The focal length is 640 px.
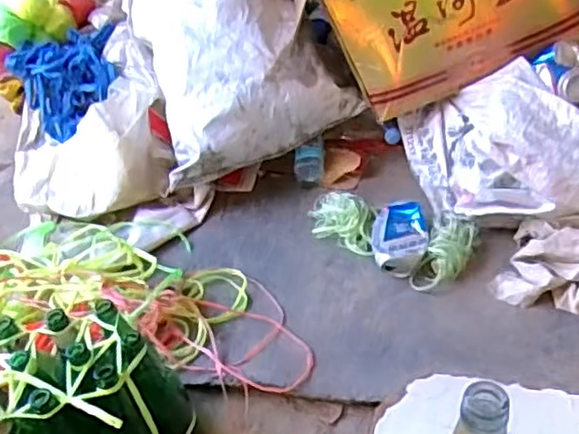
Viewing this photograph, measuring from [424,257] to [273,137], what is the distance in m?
0.369

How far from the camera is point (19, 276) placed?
1.107 metres

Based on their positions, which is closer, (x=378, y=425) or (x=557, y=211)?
(x=378, y=425)

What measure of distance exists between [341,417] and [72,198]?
0.695 m

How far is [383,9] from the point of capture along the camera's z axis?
43.05 inches

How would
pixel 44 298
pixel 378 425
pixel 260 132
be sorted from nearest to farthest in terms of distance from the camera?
pixel 378 425
pixel 44 298
pixel 260 132

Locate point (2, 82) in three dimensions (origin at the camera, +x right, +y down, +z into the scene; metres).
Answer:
(-0.698, -0.327, 1.554)

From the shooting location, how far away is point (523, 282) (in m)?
1.042

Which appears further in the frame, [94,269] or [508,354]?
[94,269]

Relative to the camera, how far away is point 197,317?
40.86 inches

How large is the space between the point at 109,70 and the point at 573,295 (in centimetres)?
105.7

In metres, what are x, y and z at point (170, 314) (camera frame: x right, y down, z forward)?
(-0.193, 0.158, 1.030)

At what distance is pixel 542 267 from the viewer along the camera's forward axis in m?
1.041

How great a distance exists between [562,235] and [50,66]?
1126 mm

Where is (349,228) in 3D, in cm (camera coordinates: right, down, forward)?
(10.6, 2.0, 113.8)

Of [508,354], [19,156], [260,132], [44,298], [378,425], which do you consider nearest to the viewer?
[378,425]

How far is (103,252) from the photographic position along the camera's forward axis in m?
1.152

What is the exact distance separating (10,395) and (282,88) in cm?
71.3

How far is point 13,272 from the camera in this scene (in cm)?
111.9

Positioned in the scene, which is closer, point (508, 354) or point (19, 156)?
point (508, 354)

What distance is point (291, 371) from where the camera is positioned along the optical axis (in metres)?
0.958

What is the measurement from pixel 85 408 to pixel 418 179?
771 millimetres

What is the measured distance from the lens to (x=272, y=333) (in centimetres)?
100.9
